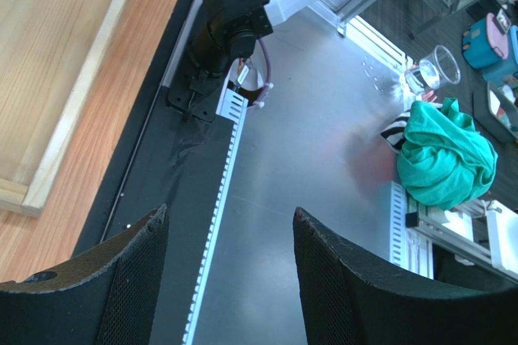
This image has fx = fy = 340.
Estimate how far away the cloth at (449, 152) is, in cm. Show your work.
Physical size ≈ 18.4 cm
Opposite edges: (437, 207), (459, 112)
Size in pixels = √((459 - 437)² + (207 - 112)²) = 98 px
Distance from the camera = focal length · physical size / size in pixels = 340 · 18.4 / 98 = 63.8 cm
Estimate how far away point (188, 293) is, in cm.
39.2
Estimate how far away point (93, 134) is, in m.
0.39
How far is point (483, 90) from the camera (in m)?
3.08
